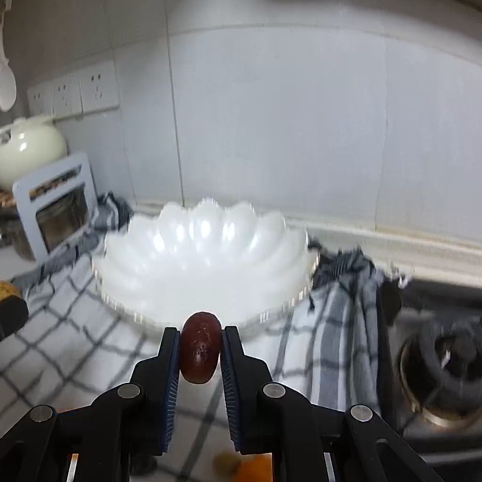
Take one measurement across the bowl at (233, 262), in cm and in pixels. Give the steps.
Actual size ~ 27.5 cm
Edges: (93, 267), (318, 261)
Size in the image = sqrt((318 - 93)**2 + (267 - 261)**2) = 225 px
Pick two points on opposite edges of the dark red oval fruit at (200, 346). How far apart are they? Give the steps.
Actual size ~ 3.1 cm
Edges: (196, 383), (204, 311)
Size in the image = sqrt((204 - 196)**2 + (383 - 311)**2) = 72 px
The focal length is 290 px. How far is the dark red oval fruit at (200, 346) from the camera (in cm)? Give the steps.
Distance from the camera = focal length * actual size / size in the image = 290 * 3.1 / 72 = 12.5 cm
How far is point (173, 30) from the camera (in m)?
0.357
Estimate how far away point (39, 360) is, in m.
0.302
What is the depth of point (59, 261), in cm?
45.0
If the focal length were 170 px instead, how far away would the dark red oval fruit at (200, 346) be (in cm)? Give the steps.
Distance from the camera = focal length * actual size / size in the image = 170 * 3.1 / 72 = 7.3 cm
